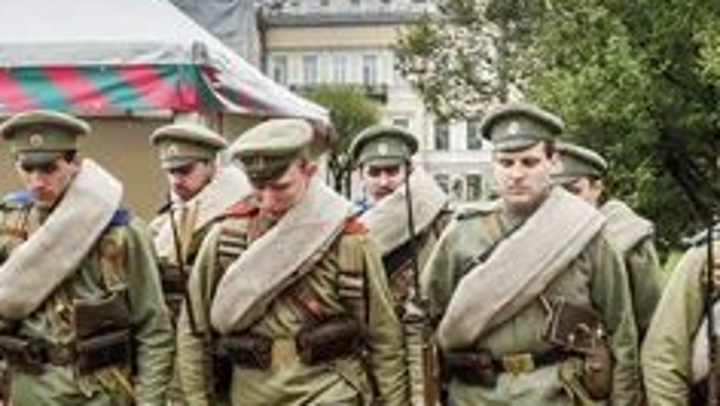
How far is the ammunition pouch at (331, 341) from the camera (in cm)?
457.0
